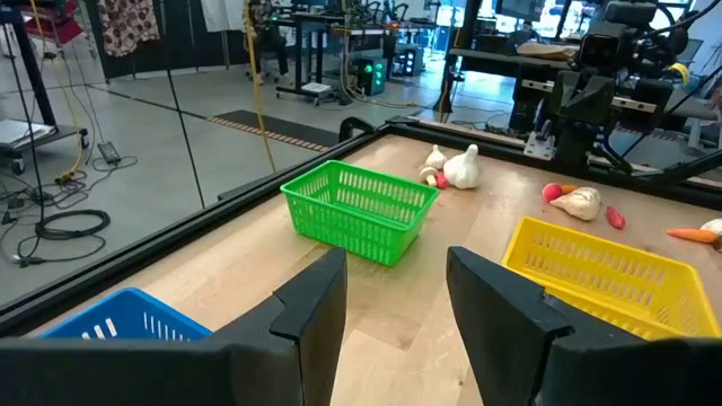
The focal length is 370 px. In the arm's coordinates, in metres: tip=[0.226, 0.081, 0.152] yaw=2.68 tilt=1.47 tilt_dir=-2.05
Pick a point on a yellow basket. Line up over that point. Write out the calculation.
Yellow basket: at (637, 289)
Spot straight below the gripper: below the picture
Offset right in the picture ≈ 0.267 m
Offset up in the picture ≈ 0.188 m
Picture right, in the arm's axes = (cos(yaw), sin(yaw)) = (cos(2.68), sin(2.68)) = (-0.895, 0.445)
Picture up, in the arm's axes = (-sin(yaw), cos(yaw)) = (-0.445, -0.895)
Move = offset right · picture right + offset up · picture up = 0.267 · (-0.895, 0.445) + 0.188 · (-0.445, -0.895) = (-0.323, -0.049) m
New position = tip + move = (0.226, 0.081) + (-0.323, -0.049) = (-0.097, 0.032) m
Length of the move = √((-0.323)² + (-0.049)²) = 0.327 m
Lined up before moving (within 0.02 m)? 0.327 ≥ 0.02, so no
